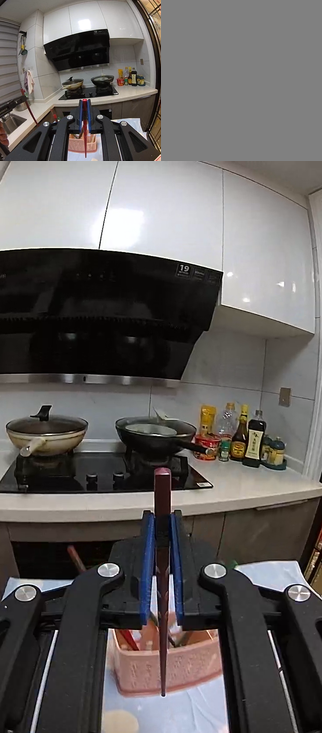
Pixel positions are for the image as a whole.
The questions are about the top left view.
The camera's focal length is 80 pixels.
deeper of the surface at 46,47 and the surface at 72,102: surface at 46,47
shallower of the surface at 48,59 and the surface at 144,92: surface at 144,92
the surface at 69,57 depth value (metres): 1.12
